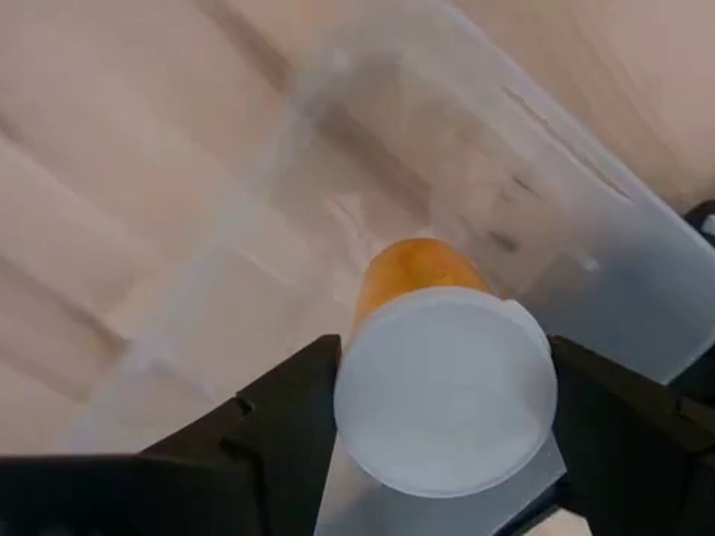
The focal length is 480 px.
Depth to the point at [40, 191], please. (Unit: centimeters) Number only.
20.0
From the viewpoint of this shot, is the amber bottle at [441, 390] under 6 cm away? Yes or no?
no
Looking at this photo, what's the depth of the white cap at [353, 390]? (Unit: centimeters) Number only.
9.1
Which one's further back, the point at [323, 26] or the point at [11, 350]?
point at [11, 350]
